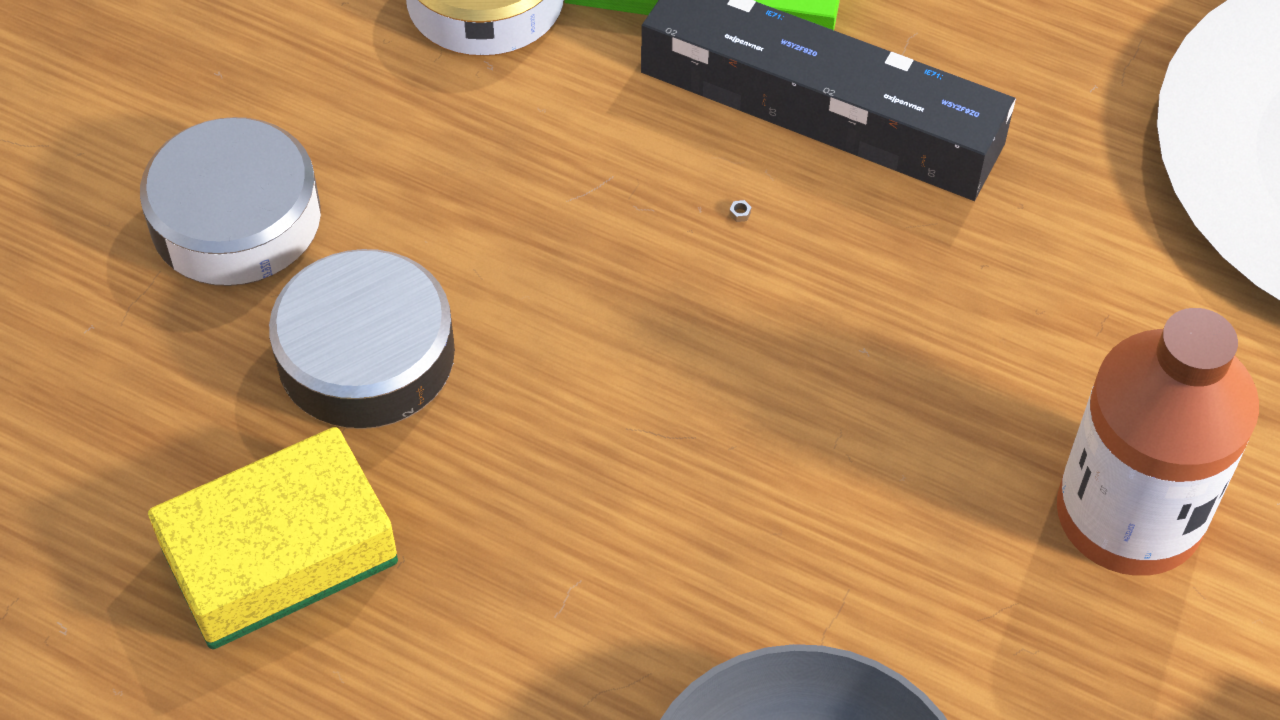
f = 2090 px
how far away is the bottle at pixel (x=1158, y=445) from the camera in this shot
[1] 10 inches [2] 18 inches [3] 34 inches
[3]
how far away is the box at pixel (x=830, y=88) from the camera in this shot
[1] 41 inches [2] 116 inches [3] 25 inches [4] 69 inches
[1]
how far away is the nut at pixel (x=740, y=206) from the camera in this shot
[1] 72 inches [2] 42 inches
[2]
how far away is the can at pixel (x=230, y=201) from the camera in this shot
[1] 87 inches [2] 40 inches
[2]
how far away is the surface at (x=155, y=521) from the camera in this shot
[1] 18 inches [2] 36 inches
[2]
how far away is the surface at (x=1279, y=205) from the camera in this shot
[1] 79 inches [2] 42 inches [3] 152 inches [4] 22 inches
[2]
